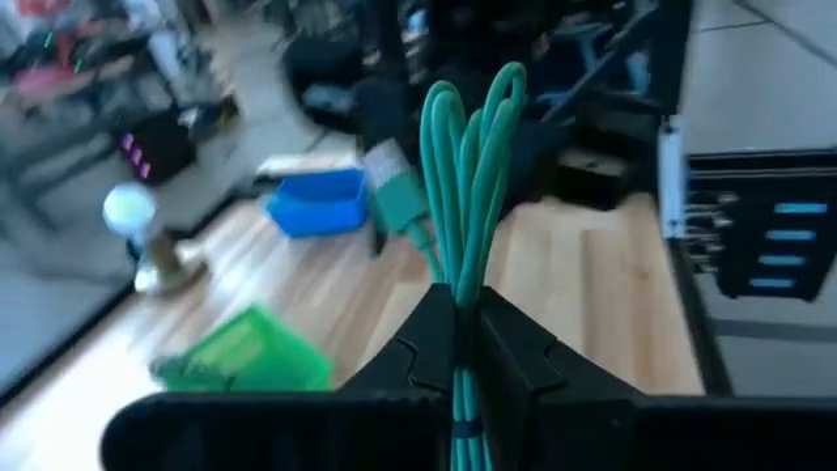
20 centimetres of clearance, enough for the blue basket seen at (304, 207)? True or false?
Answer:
True.
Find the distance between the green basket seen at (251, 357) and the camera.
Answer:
I'd estimate 46.3 centimetres.
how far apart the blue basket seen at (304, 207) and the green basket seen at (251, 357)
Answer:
Just about 25.7 centimetres.
